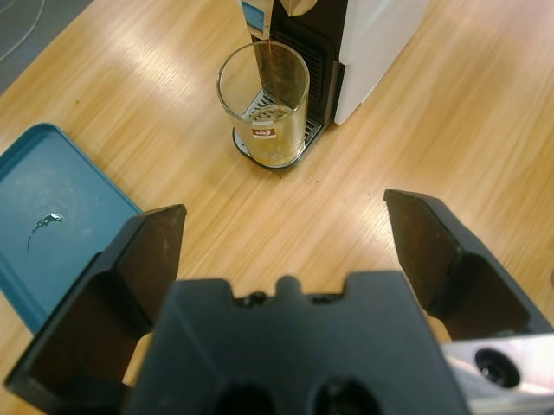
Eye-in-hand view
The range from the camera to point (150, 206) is 29.9 cm.
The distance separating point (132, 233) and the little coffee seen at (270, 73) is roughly 22.7 cm.
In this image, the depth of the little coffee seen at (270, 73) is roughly 25.1 cm.
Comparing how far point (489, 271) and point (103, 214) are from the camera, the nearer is point (489, 271).
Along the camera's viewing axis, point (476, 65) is 31.2 cm out.
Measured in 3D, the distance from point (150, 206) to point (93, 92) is 18.2 cm.
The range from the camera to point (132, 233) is 8.4 cm.
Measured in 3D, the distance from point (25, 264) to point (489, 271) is 41.8 cm.
